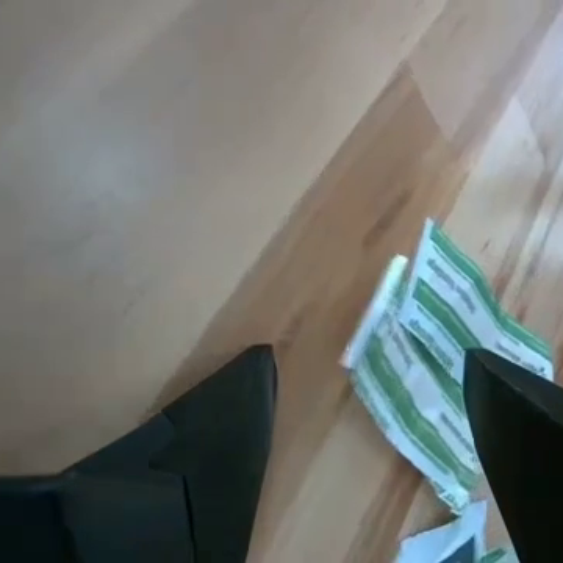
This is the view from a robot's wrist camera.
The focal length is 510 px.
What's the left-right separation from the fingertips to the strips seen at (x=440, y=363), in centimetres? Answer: right 2.2 centimetres
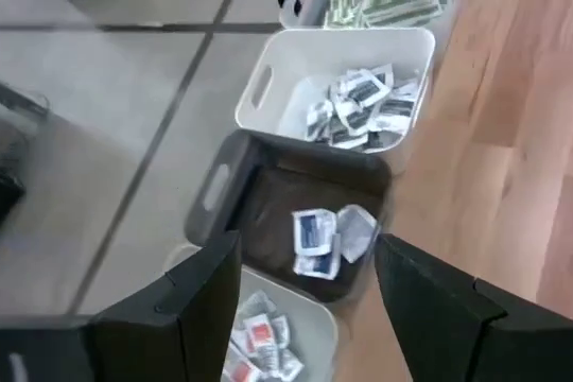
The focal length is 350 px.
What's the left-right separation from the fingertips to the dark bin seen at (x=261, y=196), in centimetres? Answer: left 3.9 centimetres
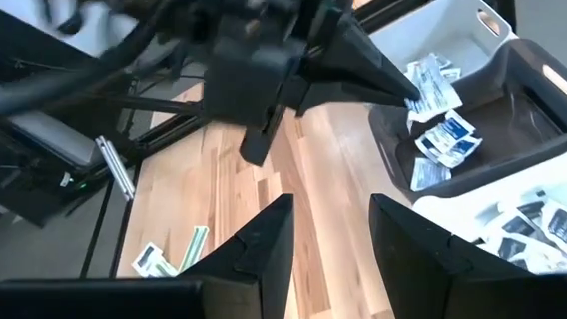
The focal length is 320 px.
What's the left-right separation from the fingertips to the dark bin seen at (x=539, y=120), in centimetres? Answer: right 26.4 centimetres
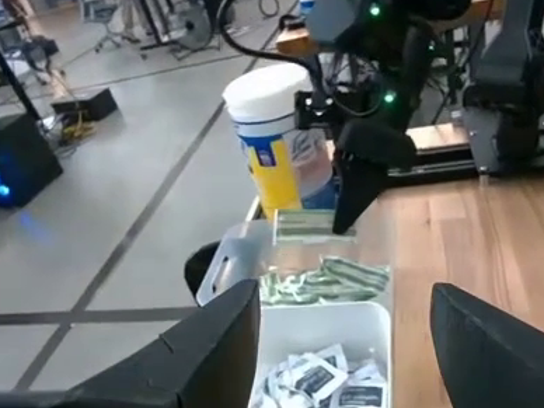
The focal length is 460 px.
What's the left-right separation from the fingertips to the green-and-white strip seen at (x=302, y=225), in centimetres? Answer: left 2.4 centimetres
